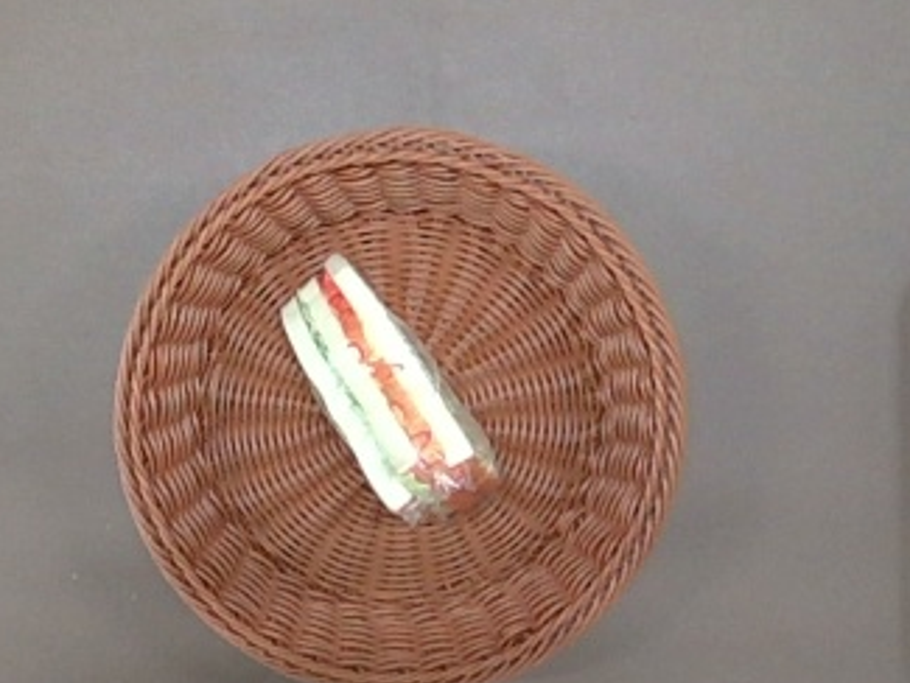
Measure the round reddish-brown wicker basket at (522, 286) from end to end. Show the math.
Real size ≈ 29.0 cm
Edges: (200, 614), (600, 214)
Apparent size = sqrt((600 - 200)^2 + (614 - 214)^2) = 566 px
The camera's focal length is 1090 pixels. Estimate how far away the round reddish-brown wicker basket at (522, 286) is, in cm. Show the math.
Distance from the camera = focal length * real size / apparent size = 1090 * 29.0 / 566 = 55.8 cm
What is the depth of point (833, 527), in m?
0.620
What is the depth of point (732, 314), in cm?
60.0
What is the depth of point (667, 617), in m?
0.630
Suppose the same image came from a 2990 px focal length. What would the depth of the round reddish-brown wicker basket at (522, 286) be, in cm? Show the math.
Distance from the camera = focal length * real size / apparent size = 2990 * 29.0 / 566 = 153.2 cm
